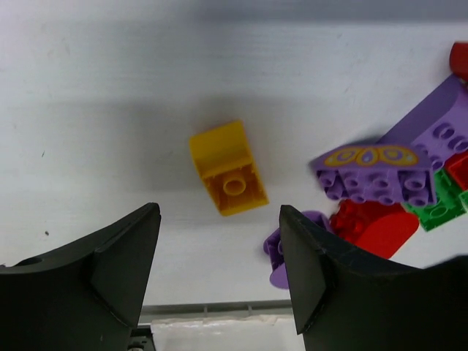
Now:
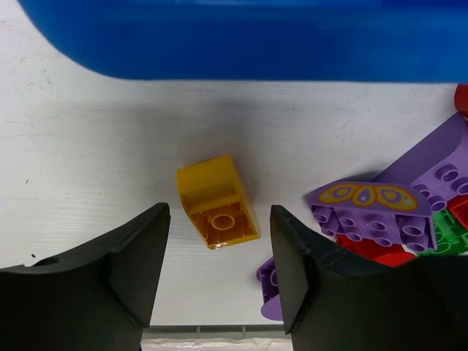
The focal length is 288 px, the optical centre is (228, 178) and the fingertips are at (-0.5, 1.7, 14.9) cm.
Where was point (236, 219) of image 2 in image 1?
[247, 182]
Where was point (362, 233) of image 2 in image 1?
[366, 194]
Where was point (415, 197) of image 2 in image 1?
[416, 153]
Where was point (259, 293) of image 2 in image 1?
[266, 266]
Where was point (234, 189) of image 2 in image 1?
[245, 151]
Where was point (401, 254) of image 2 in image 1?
[402, 214]
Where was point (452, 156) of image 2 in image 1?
[448, 115]
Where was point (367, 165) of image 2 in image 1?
[369, 129]
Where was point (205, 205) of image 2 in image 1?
[218, 168]
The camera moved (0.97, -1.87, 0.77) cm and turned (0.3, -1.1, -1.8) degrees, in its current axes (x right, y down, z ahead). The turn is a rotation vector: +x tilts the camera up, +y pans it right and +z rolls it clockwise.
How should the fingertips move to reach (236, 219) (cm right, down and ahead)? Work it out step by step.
Same point in image 1: (247, 182)
Lens distortion: small
Corrected for the turn = (247, 182) rotated by (-0.3, 1.1, 1.8) degrees = (252, 184)
Parallax in y = 184 − 219 = -35 px
Pixels from centre = 184 − 178 = 6 px
Depth = (focal length × move down − pixels from centre × move ahead) ÷ parallax = (288 × (-1.87) − 6 × 0.77) ÷ (-35) = (-538.56 − 4.62) ÷ (-35) = -543.18 ÷ (-35) = 15.5 cm
Right of the camera = (x − centre x) × depth ÷ focal length = (236 − 228) × 15.5 ÷ 288 = 0.4 cm
Down from the camera = (y − centre y) × depth ÷ focal length = (219 − 178) × 15.5 ÷ 288 = 2.2 cm
From the fingertips = (right, down, depth) − fingertips = (0.4, 2.2, 15.5) − (-0.5, 1.7, 14.9) = (0.9, 0.5, 0.6) cm
Would the fingertips close on that exact spot? yes
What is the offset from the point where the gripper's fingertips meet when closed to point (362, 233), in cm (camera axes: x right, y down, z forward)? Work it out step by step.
Same point in image 1: (366, 194)
Lens distortion: small
Corrected for the turn = (366, 194) rotated by (-0.3, 1.1, 1.8) degrees = (372, 200)
Parallax in y = 200 − 233 = -33 px
Pixels from centre = 200 − 178 = 22 px
Depth = (focal length × move down − pixels from centre × move ahead) ÷ parallax = (288 × (-1.87) − 22 × 0.77) ÷ (-33) = (-538.56 − 16.94) ÷ (-33) = -555.5 ÷ (-33) = 16.8 cm
Right of the camera = (x − centre x) × depth ÷ focal length = (362 − 228) × 16.8 ÷ 288 = 7.8 cm
Down from the camera = (y − centre y) × depth ÷ focal length = (233 − 178) × 16.8 ÷ 288 = 3.2 cm
From the fingertips = (right, down, depth) − fingertips = (7.8, 3.2, 16.8) − (-0.5, 1.7, 14.9) = (8.3, 1.5, 1.9) cm
Would the fingertips close on that exact spot? no
